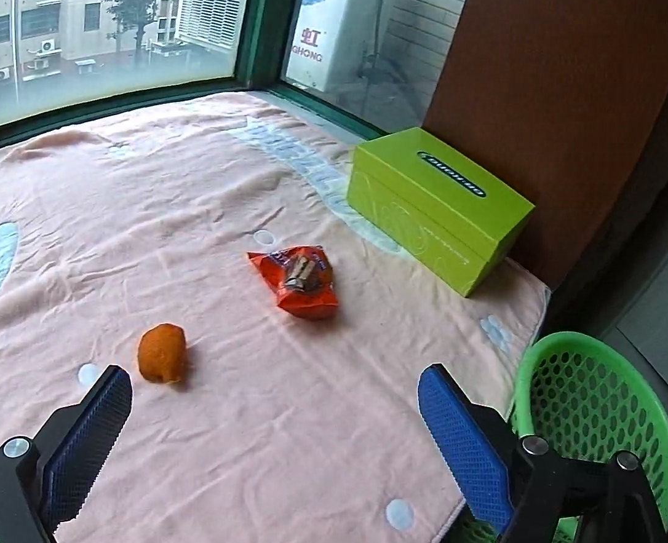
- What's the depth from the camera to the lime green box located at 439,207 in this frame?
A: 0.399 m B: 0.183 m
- A
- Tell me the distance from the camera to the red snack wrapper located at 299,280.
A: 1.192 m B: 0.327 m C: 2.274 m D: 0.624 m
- B
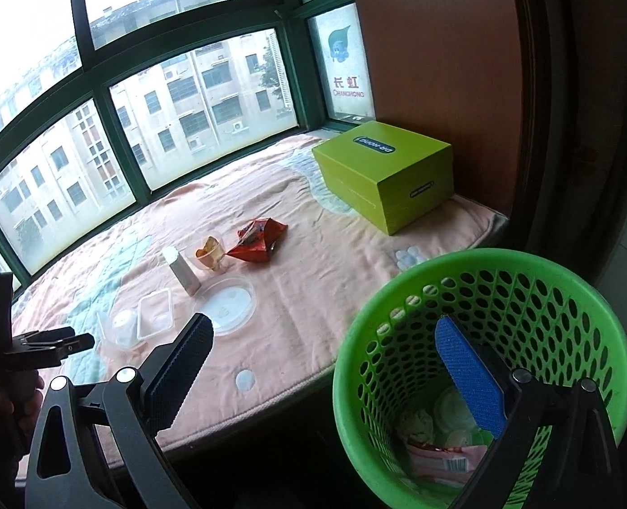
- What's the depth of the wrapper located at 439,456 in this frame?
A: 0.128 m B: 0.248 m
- B
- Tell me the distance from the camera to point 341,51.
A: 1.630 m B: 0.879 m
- B
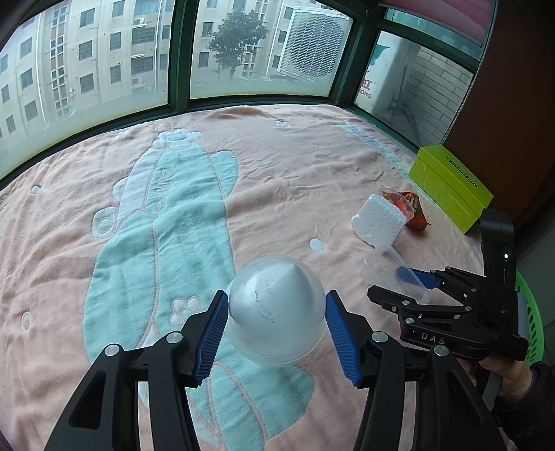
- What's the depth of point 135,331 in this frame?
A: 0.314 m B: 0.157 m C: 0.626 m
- B
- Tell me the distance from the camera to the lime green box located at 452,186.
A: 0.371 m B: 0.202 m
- A
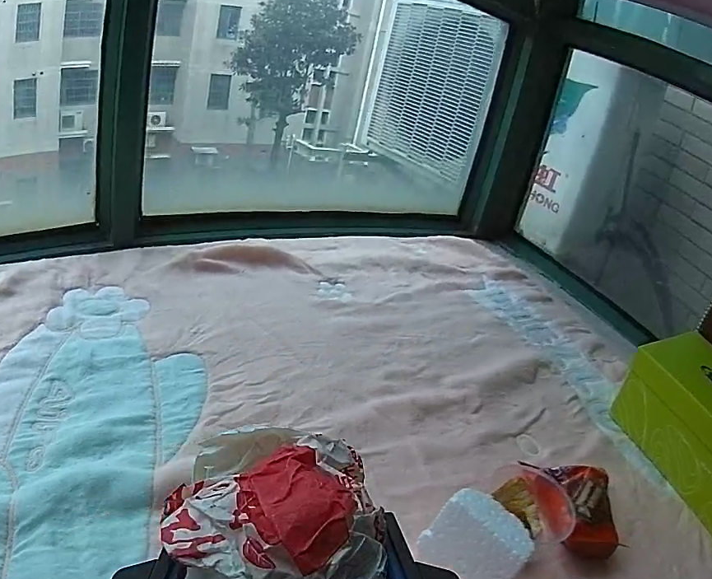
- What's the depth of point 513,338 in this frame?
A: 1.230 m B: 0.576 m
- B
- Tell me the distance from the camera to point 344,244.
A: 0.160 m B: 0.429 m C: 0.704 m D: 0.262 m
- C
